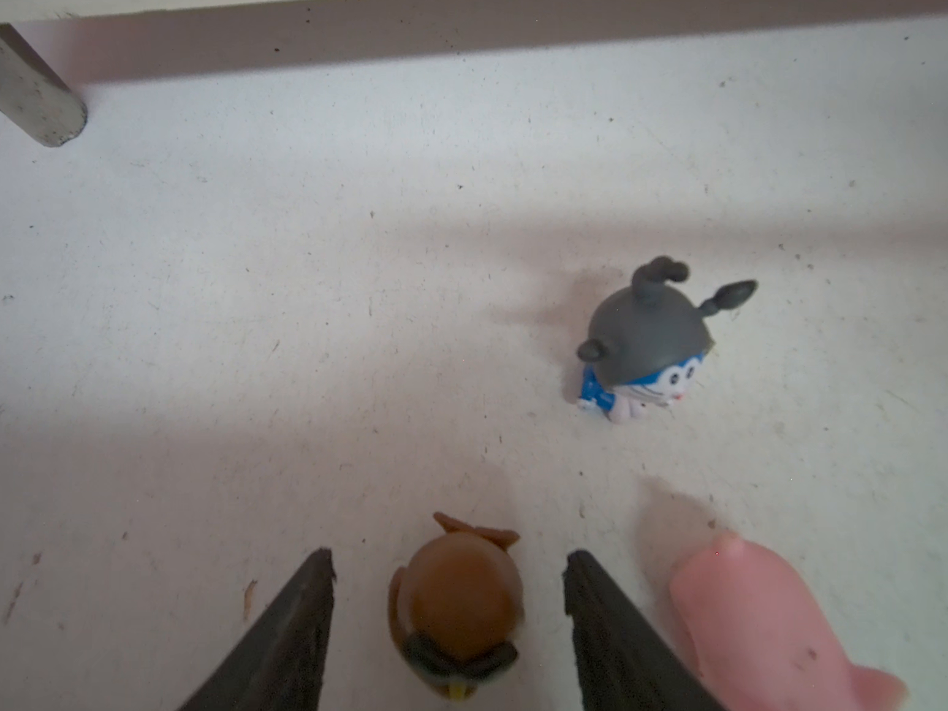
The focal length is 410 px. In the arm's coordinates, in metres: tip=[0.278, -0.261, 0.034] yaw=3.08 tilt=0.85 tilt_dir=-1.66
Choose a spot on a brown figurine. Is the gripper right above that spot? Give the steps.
Brown figurine: at (456, 599)
Spot straight below the gripper: (447, 575)
Gap right in the picture ≈ 0.001 m
Gap up in the picture ≈ -0.003 m
Picture right, in the arm's axes = (cos(yaw), sin(yaw)) = (cos(3.08), sin(3.08)) = (-0.998, 0.062)
Picture up, in the arm's axes = (-sin(yaw), cos(yaw)) = (-0.062, -0.998)
Move = gap right × picture right + gap up × picture up = 0.001 × (-0.998, 0.062) + (-0.003) × (-0.062, -0.998) = (-0.001, 0.003) m
Target = tip + move = (0.278, -0.261) + (-0.001, 0.003) = (0.277, -0.258) m
Distance to move = √((-0.001)² + 0.003²) = 0.003 m
Lined up (within 0.02 m)? 0.003 < 0.02, so yes
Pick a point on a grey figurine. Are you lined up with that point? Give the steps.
Grey figurine: at (645, 338)
Spot straight below the gripper: (447, 575)
Gap right in the picture ≈ 0.047 m
Gap up in the picture ≈ 0.048 m
Picture right, in the arm's axes = (cos(yaw), sin(yaw)) = (cos(3.08), sin(3.08)) = (-0.998, 0.062)
Picture up, in the arm's axes = (-sin(yaw), cos(yaw)) = (-0.062, -0.998)
Move = gap right × picture right + gap up × picture up = 0.047 × (-0.998, 0.062) + 0.048 × (-0.062, -0.998) = (-0.050, -0.045) m
Target = tip + move = (0.278, -0.261) + (-0.050, -0.045) = (0.228, -0.306) m
Distance to move = √((-0.050)² + (-0.045)²) = 0.067 m
Lined up (within 0.02 m)? 0.067 ≥ 0.02, so no
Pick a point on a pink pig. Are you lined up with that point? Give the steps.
Pink pig: at (761, 625)
Spot straight below the gripper: (447, 575)
Gap right in the picture ≈ 0.071 m
Gap up in the picture ≈ -0.010 m
Picture right, in the arm's axes = (cos(yaw), sin(yaw)) = (cos(3.08), sin(3.08)) = (-0.998, 0.062)
Picture up, in the arm's axes = (-sin(yaw), cos(yaw)) = (-0.062, -0.998)
Move = gap right × picture right + gap up × picture up = 0.071 × (-0.998, 0.062) + (-0.010) × (-0.062, -0.998) = (-0.070, 0.014) m
Target = tip + move = (0.278, -0.261) + (-0.070, 0.014) = (0.208, -0.247) m
Distance to move = √((-0.070)² + 0.014²) = 0.071 m
Lined up (within 0.02 m)? 0.071 ≥ 0.02, so no
